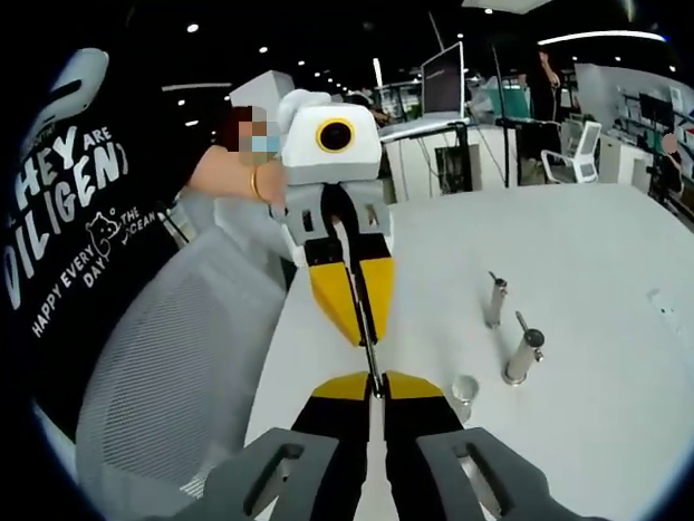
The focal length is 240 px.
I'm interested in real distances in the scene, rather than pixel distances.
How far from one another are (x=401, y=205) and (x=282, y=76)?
453.8 centimetres

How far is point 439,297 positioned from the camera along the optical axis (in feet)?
0.922

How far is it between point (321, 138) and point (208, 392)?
0.999ft

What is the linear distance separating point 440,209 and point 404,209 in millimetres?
83

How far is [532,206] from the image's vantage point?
39.2 cm

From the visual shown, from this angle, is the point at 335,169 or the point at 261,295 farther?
the point at 261,295

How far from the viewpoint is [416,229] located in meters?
0.434

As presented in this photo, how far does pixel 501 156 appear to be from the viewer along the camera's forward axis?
62.94 inches

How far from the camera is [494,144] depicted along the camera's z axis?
5.127ft

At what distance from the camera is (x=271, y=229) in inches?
30.65

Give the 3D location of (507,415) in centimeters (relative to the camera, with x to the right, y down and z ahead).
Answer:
(13.7, 13.6, 13.8)

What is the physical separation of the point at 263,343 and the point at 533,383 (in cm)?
34.7

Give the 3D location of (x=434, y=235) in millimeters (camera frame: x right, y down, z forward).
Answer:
(155, -45, 400)

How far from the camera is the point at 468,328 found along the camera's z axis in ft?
0.755

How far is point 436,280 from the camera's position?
0.308 metres

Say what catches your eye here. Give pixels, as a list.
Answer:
- thin cotter pin (372, 362)

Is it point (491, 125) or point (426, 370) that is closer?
point (426, 370)

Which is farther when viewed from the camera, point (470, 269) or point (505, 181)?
point (505, 181)
